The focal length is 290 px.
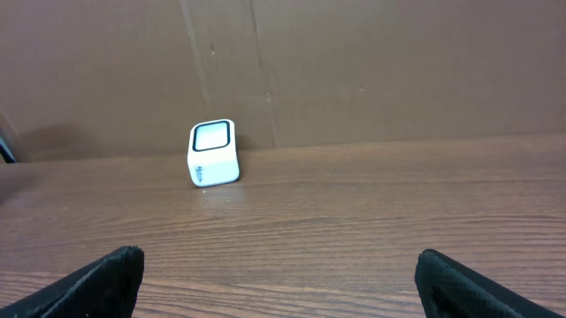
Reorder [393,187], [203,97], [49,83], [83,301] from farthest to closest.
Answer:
[49,83] → [203,97] → [393,187] → [83,301]

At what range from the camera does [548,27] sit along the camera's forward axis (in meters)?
0.487

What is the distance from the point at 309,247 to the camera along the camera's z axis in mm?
368

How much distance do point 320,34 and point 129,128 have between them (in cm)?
53.9

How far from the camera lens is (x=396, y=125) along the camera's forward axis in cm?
61.2

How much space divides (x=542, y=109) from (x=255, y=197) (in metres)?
0.571

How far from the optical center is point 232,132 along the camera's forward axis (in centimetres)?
58.1

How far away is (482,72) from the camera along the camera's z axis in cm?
53.6

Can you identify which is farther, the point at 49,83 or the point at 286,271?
the point at 49,83

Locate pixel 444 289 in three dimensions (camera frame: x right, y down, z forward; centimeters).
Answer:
(4.5, 3.6, 7.9)

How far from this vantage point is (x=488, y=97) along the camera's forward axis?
55.3 centimetres

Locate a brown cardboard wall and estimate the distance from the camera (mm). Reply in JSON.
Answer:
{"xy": [371, 71], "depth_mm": 573}

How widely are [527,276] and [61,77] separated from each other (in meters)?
0.973

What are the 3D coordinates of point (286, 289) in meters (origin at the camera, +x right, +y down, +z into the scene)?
(0.006, 0.145, 0.315)

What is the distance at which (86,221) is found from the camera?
506 millimetres

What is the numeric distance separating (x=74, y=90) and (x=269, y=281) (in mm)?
730

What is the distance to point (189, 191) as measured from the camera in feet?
1.812

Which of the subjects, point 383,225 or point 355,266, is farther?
point 383,225
